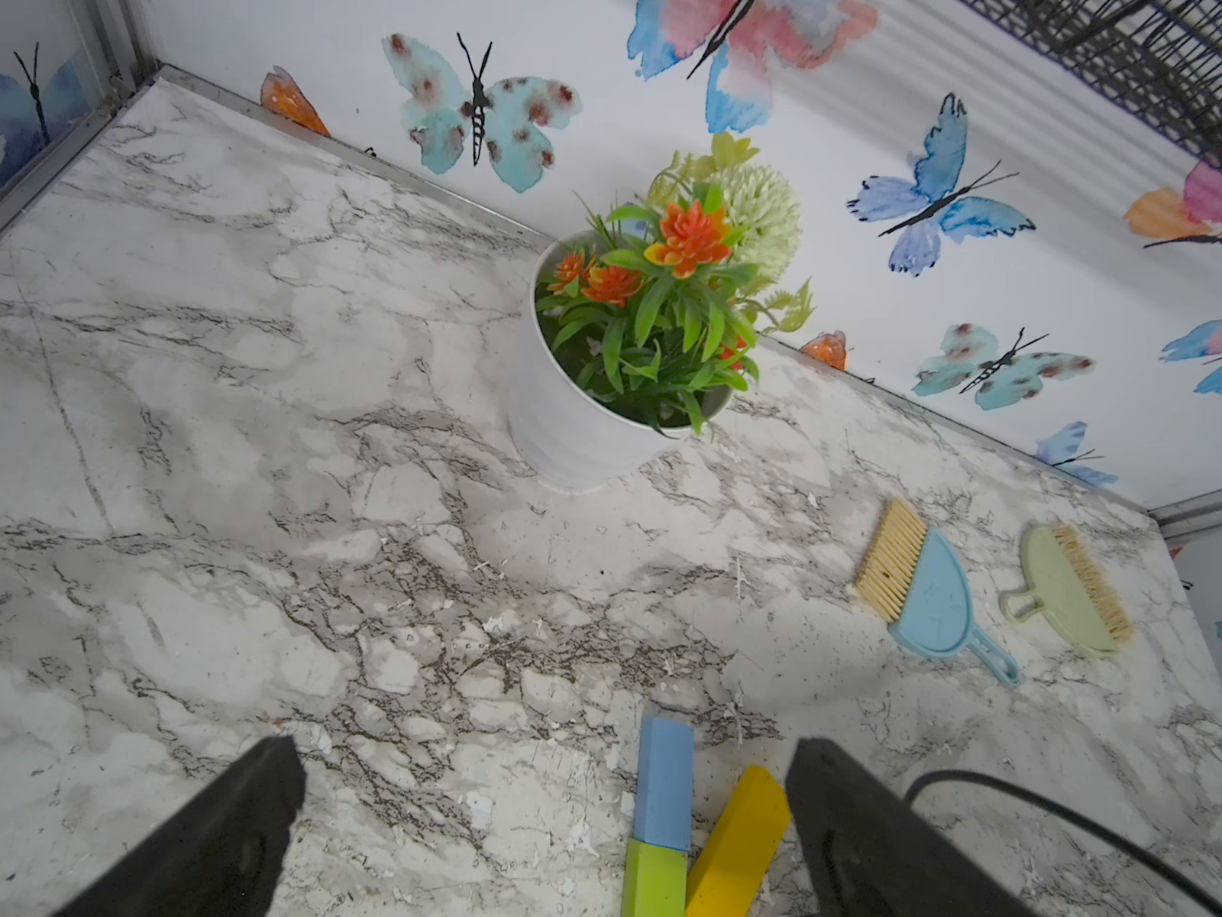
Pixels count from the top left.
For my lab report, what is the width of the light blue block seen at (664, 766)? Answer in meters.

approx. 0.032 m

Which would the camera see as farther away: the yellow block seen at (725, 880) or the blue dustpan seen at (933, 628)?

the blue dustpan

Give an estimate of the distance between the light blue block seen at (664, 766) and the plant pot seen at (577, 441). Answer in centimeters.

approx. 18.2 cm

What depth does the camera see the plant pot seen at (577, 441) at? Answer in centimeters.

approx. 28.7 cm

